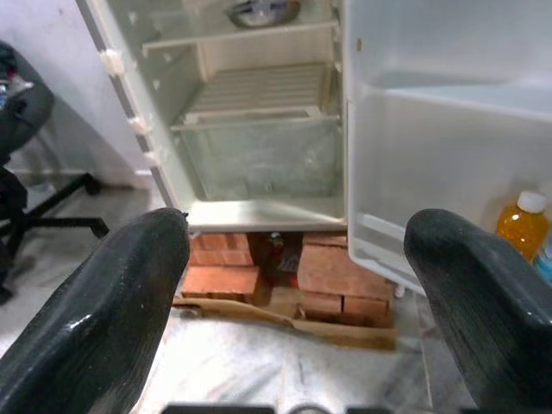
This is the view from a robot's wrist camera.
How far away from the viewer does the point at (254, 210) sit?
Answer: Roughly 89.2 cm
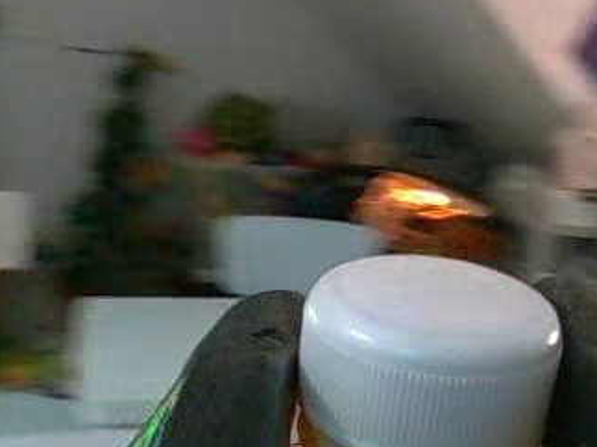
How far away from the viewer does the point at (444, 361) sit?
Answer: Roughly 7.0 cm
